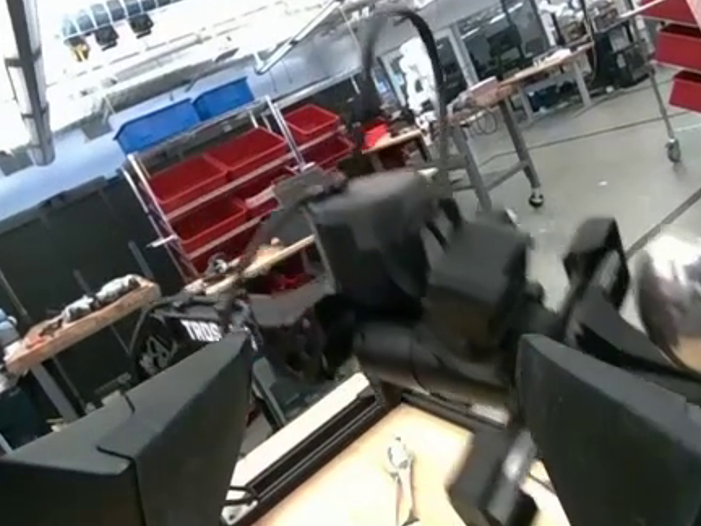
**Give me the range from the camera to point (93, 127). Answer in m.**
4.136 meters

**Compared to point (651, 356), how much farther from the lens is point (289, 54) (m)?**
4.583 meters

**Where along the depth axis is point (88, 432), counting from the camera (m)?**
0.062 meters

**Please tell me the depth of point (654, 218) as seen from the camera. Answer in m.**
3.034 meters

**How far does point (547, 405) lie from the point of view of this shot (m)?**
0.094 meters

